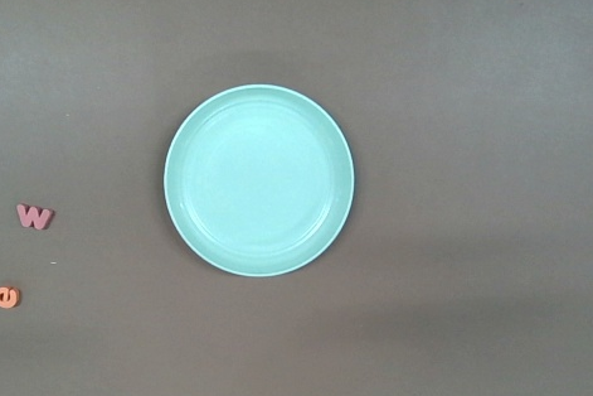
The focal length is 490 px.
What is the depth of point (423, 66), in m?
0.504
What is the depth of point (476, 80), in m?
0.508
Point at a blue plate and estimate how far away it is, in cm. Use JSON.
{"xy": [258, 165], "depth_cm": 52.3}
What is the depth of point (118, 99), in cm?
50.7
